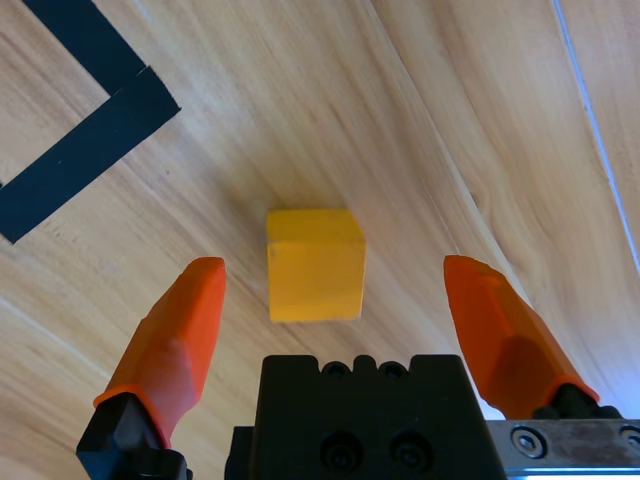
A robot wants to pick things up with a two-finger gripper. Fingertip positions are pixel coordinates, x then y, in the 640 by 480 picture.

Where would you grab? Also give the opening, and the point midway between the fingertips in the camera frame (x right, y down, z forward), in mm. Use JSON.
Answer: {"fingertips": [[244, 251], [372, 251]], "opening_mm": 62, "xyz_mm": [-5, 1, 188]}

